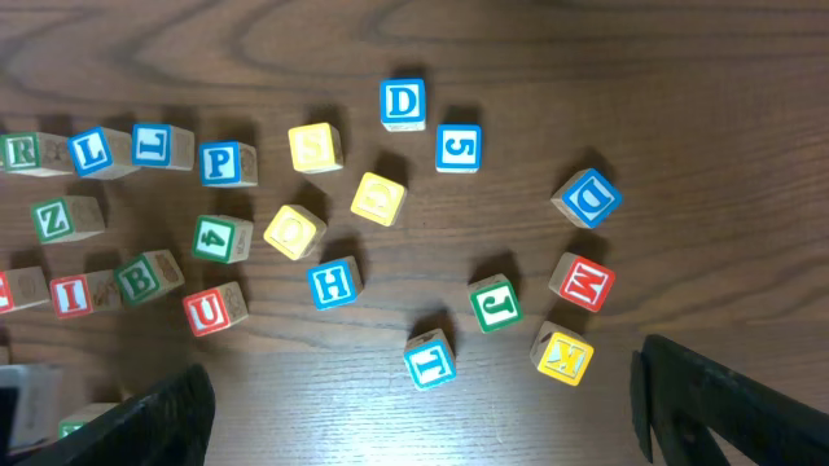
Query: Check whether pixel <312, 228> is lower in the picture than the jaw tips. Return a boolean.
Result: False.
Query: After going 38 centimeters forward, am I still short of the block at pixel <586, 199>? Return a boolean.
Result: false
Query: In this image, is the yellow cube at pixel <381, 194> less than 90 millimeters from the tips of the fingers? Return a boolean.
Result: false
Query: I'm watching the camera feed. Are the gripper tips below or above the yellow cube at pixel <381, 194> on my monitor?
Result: The gripper tips appear below the yellow cube at pixel <381, 194> in the frame.
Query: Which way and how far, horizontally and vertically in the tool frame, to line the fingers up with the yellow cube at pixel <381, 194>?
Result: Go 2.2 centimeters left and 2.8 centimeters down.
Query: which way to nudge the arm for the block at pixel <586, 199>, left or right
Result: Looks like right.
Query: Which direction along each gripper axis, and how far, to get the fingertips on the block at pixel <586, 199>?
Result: You'd move 11.7 centimeters right, 2.7 centimeters down and 19.5 centimeters forward.
